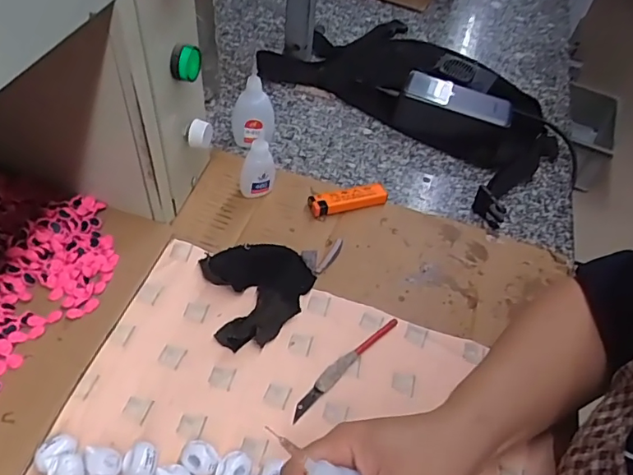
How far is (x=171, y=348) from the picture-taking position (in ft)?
1.323

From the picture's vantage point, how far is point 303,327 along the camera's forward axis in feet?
1.391

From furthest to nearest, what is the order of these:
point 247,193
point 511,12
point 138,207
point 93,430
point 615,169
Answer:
point 615,169 → point 511,12 → point 247,193 → point 138,207 → point 93,430

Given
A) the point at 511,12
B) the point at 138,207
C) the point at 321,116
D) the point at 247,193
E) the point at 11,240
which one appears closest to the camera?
the point at 11,240

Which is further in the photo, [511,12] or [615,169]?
[615,169]

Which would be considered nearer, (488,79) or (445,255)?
(445,255)

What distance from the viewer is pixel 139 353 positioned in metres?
0.396

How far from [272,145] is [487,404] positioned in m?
0.362

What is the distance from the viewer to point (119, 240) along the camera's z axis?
440mm

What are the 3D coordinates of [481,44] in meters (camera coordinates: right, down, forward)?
(0.233, -0.273, 0.729)

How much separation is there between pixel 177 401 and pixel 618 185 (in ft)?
4.514

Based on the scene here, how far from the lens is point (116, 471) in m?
0.328

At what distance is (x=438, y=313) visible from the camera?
44.7 centimetres

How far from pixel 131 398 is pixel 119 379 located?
0.019 m

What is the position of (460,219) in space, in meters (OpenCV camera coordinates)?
(0.147, -0.018, 0.525)

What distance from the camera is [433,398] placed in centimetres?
39.8

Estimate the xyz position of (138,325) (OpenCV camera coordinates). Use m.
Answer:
(-0.142, 0.070, 0.410)

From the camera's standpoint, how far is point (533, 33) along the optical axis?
76.1 centimetres

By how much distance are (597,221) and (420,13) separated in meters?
0.910

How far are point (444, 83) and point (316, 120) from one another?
0.490 ft

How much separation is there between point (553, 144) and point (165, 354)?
47.8 cm

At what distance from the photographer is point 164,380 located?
38.4cm

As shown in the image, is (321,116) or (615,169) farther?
(615,169)
